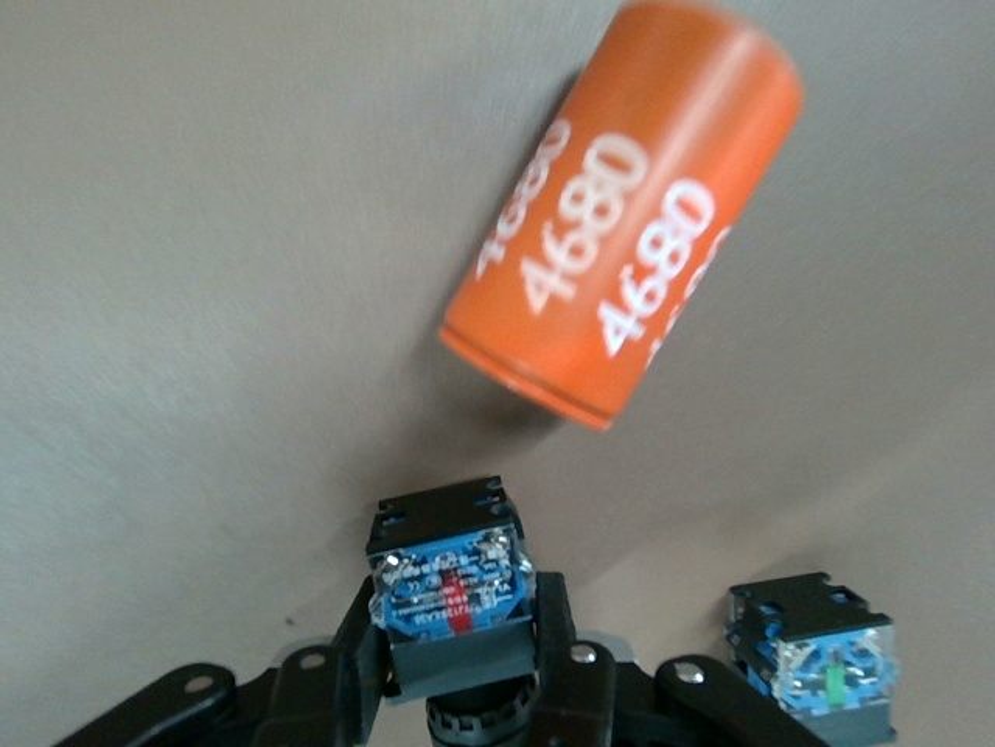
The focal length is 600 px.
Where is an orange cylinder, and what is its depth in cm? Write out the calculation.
Location: (669, 131)
Opposite edges: (537, 150), (712, 255)
Size in pixels = sqrt((712 - 537)**2 + (255 - 150)**2) = 204 px
Real size ~ 4.2 cm
Depth = focal length * real size / size in pixels = 600 * 4.2 / 204 = 12.4 cm
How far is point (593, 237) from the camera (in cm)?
11.6
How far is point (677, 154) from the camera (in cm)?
11.4
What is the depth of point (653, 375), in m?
0.165
